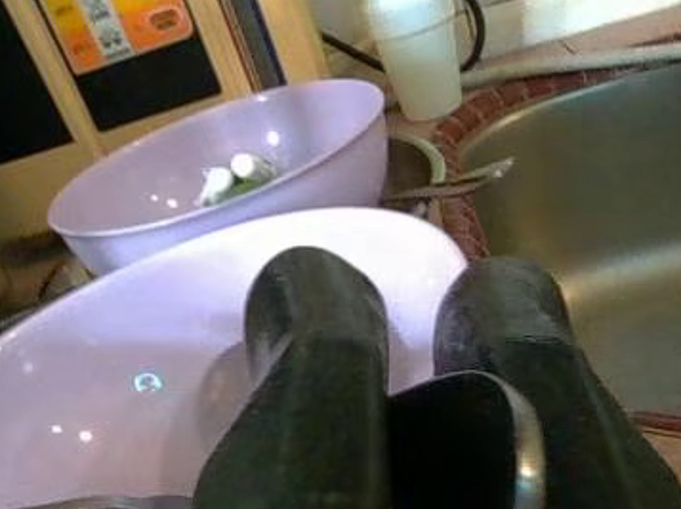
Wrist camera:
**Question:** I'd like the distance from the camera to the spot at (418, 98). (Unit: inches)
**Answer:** 18.0 inches.

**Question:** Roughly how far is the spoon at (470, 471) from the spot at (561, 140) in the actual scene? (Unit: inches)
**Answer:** 17.0 inches.

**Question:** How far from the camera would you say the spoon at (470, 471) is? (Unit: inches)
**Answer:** 2.7 inches.

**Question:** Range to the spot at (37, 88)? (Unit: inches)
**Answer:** 15.6 inches.

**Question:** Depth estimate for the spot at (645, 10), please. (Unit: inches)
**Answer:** 20.7 inches.

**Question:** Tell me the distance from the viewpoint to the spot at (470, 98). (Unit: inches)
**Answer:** 18.8 inches.

